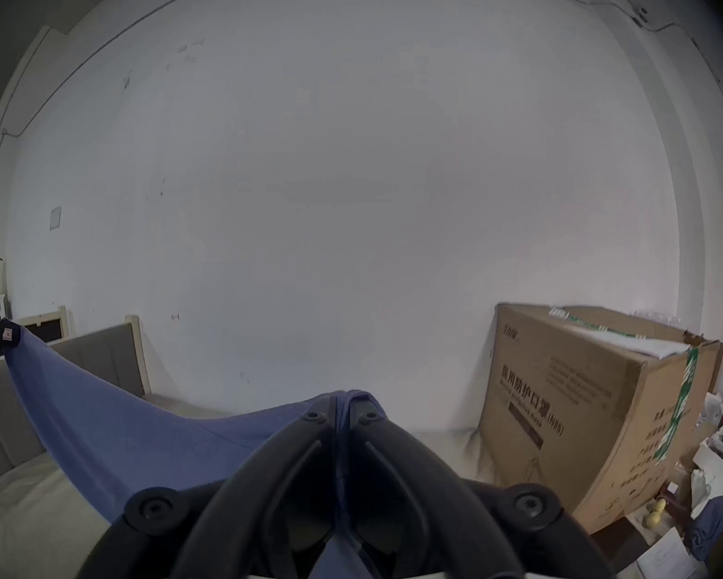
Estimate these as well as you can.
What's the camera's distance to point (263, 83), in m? 0.831
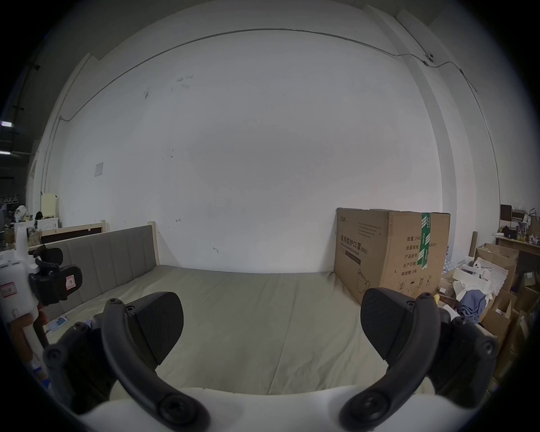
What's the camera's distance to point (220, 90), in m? 1.109
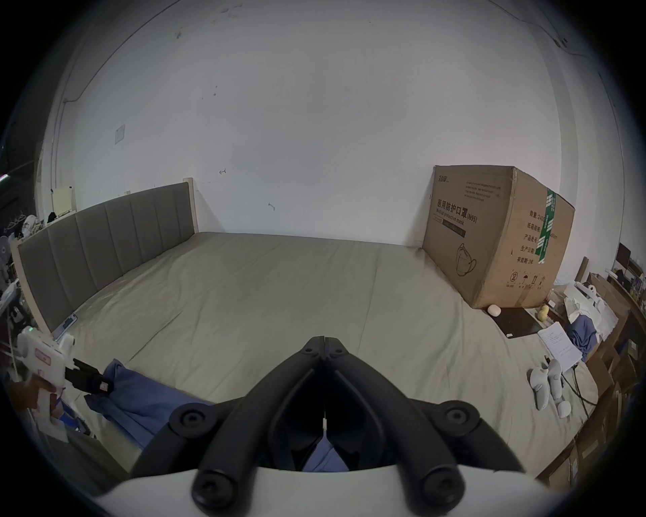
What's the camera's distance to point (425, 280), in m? 0.699
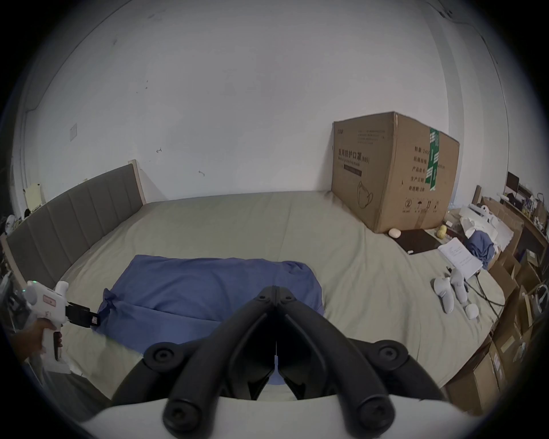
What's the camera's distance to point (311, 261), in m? 0.476
